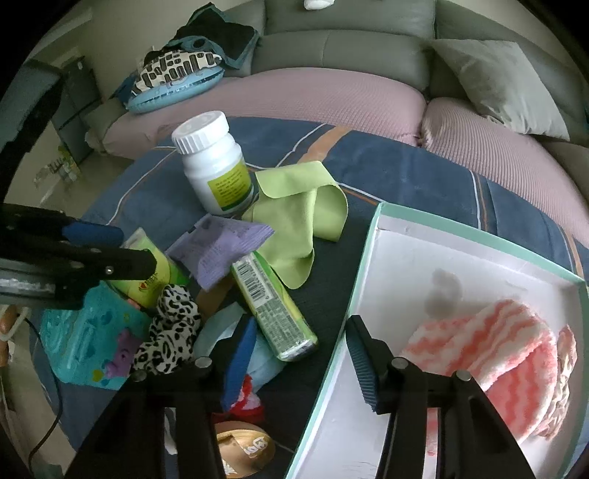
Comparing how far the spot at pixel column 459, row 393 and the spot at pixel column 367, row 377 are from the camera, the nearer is the spot at pixel column 459, row 393.
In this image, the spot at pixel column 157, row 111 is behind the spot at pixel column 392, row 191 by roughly 0.397 m.
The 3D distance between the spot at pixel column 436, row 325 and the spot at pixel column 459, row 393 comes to 0.089 m.
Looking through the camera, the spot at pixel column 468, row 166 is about 0.264 m away.
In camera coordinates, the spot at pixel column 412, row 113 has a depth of 0.402 m.
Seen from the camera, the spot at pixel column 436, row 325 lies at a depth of 0.134 m.
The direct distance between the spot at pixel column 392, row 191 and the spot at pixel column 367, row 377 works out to 0.185 m.
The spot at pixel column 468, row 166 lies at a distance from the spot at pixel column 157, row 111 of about 0.979 m.
